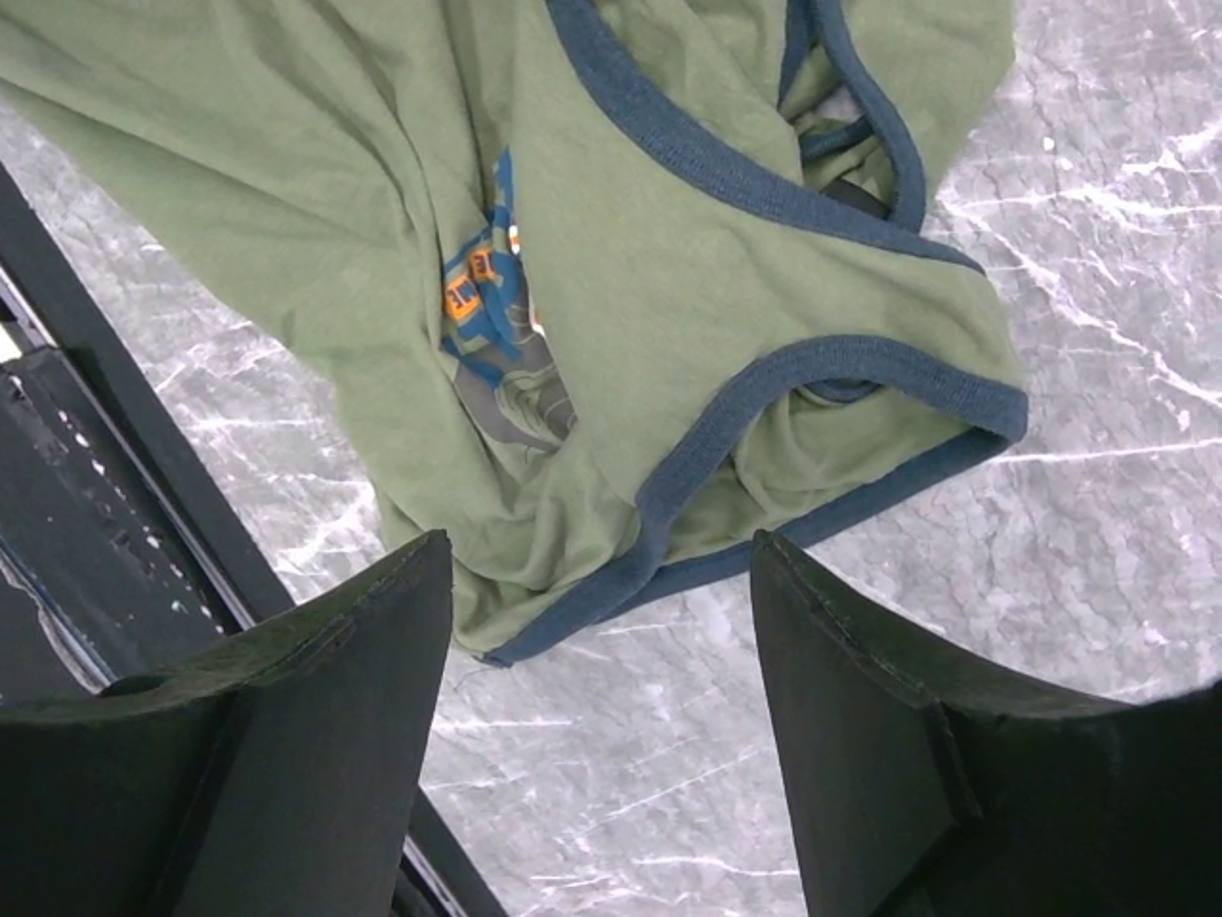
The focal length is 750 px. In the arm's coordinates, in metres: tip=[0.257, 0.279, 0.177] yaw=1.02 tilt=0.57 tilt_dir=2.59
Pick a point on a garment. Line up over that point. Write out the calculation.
Garment: pixel (760, 354)
Going straight down, the gripper lands at: (612, 412)
Gap right in the image ≈ 0.052 m
Gap up in the image ≈ 0.016 m
Image right, in the arm's axes = (cos(yaw), sin(yaw)) = (cos(1.02), sin(1.02)) = (0.523, 0.852)
Image up, in the arm's axes = (-sin(yaw), cos(yaw)) = (-0.852, 0.523)
Move = gap right * image right + gap up * image up = 0.052 * (0.523, 0.852) + 0.016 * (-0.852, 0.523) = (0.014, 0.053) m
Target = tip + move = (0.257, 0.279) + (0.014, 0.053) = (0.271, 0.332) m
Distance to move = sqrt(0.014^2 + 0.053^2) = 0.055 m
Lined up before moving (within 0.02 m)? 0.055 >= 0.02, so no
